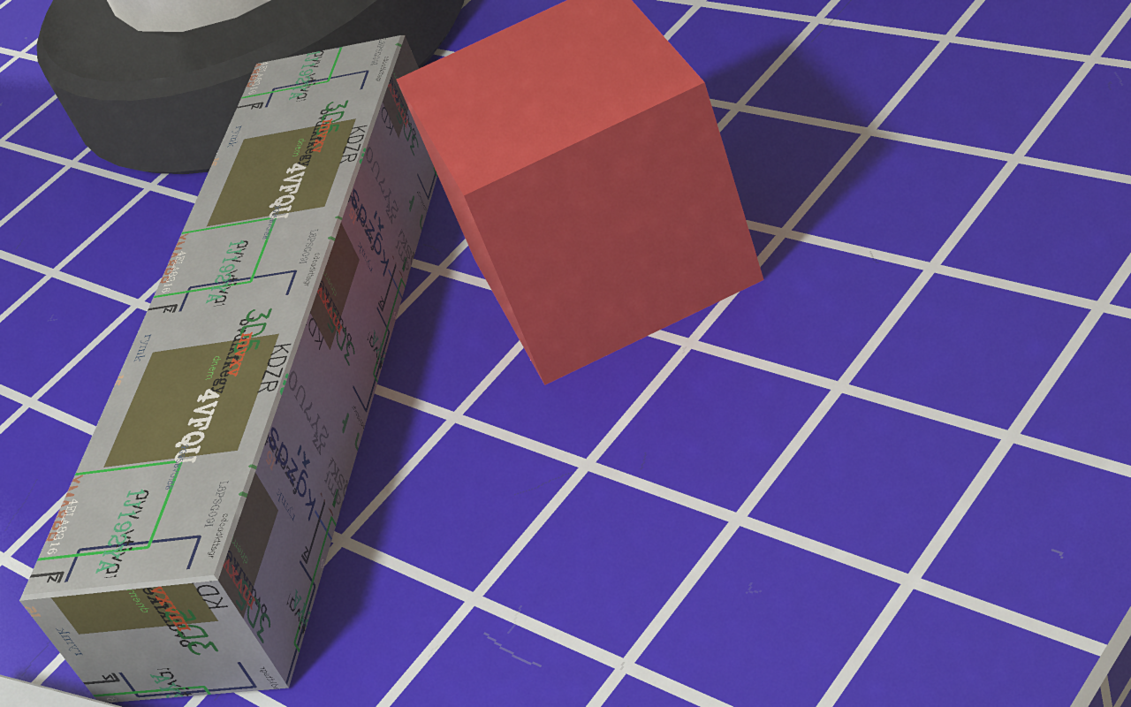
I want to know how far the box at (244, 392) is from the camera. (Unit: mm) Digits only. 391
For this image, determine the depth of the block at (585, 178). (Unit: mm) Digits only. 392
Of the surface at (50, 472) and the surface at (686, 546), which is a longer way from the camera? surface at (50, 472)
